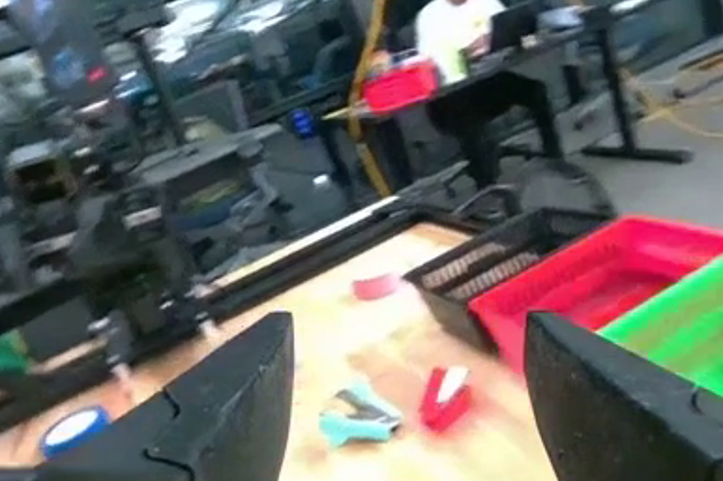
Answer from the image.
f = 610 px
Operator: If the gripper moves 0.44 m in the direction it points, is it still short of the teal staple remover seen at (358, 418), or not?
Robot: no
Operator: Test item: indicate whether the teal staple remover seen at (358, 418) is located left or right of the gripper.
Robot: Left, I think.
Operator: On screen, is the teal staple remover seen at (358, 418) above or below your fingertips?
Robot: The teal staple remover seen at (358, 418) appears below the fingertips in the 2D image.
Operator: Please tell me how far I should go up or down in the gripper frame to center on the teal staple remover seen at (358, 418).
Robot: You'd move 22.5 cm down.
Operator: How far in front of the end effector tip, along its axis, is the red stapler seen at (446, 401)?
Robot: 24.3 cm forward.
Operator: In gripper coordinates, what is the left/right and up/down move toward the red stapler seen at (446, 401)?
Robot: Move the gripper 4.7 cm right and 19.3 cm down.
